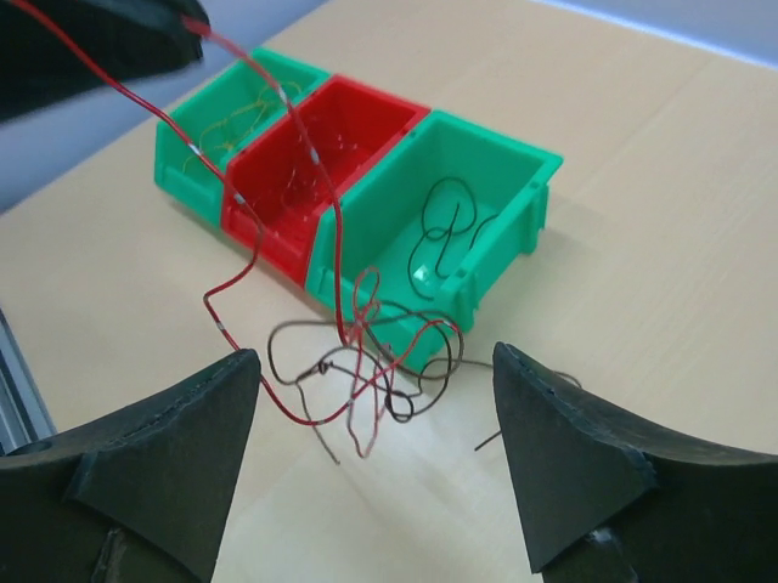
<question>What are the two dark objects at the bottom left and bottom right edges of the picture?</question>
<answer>They are the dark fingers of the gripper.</answer>
<question>distance left right from fingers to the green box at (517, 224)?</question>
<answer>right by 97 millimeters</answer>
<question>Find the left/right offset of the red box at (270, 235) relative to the tips of the gripper.</question>
<answer>left by 95 millimeters</answer>
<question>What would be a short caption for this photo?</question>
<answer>Gripper over tangled wires near colourful bins</answer>
<question>What is the projected distance from the fingertips to the green box at (517, 224) along the approach direction?</question>
<answer>around 180 millimeters</answer>
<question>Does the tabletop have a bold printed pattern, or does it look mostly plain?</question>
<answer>The tabletop looks mostly plain, in a light beige colour.</answer>
